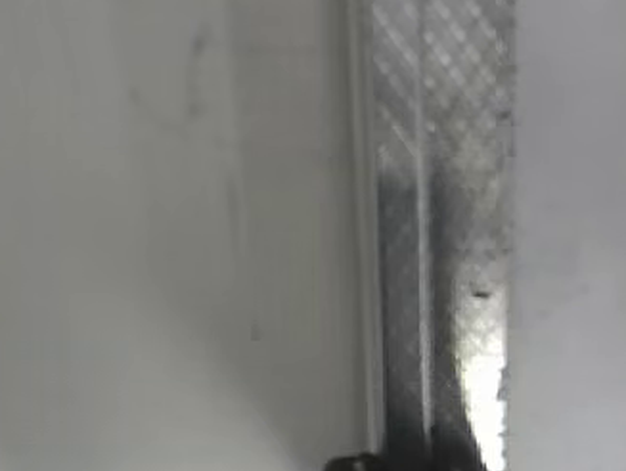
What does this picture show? It shows a blurry close view of a textured, silvery strip between two smooth grey surfaces.
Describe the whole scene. A shiny silver strip with a crosshatched texture runs vertically between two plain, pale grey surfaces. Dark shadow covers part of its lower half, with a bright glare beside it. The view is blurry, and a small dark object pokes in at the bottom edge.
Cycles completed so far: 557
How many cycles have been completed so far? 557 cycles have been completed so far.
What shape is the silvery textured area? A long, narrow strip
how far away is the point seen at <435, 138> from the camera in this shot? Around 4.1 in
